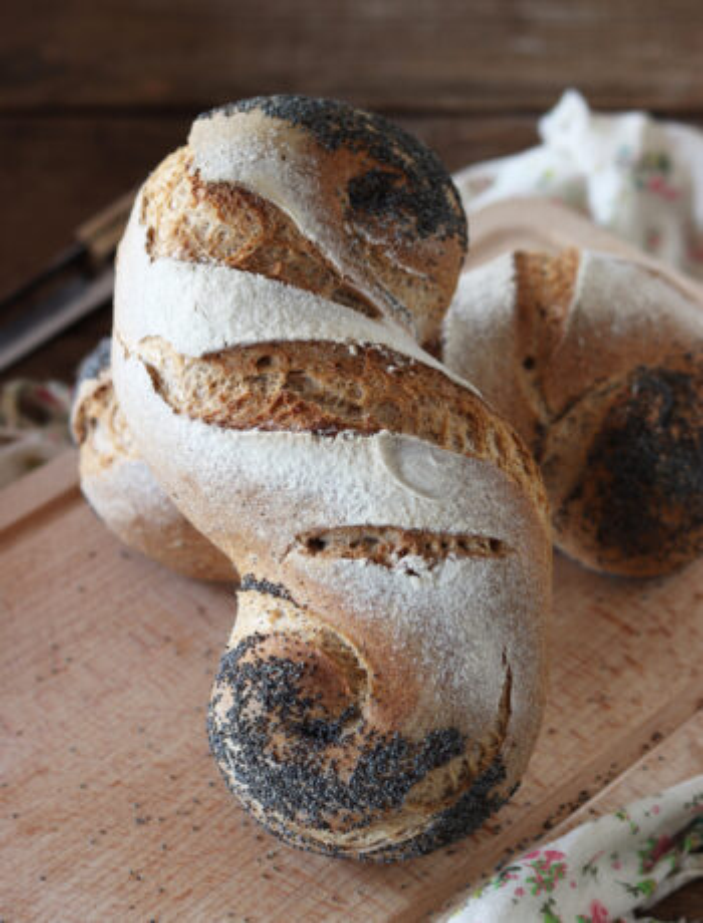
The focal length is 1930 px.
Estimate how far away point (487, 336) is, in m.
0.475
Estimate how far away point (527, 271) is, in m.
0.489
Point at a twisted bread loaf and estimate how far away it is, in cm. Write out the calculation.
Location: (338, 476)
Edge pixels: (248, 103), (422, 849)
Apparent size = sqrt((422 - 248)^2 + (849 - 103)^2) = 766 px
Real size: about 17.0 cm
Depth = focal length * real size / apparent size = 1930 * 17.0 / 766 = 42.8 cm
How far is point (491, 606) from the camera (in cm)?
42.0
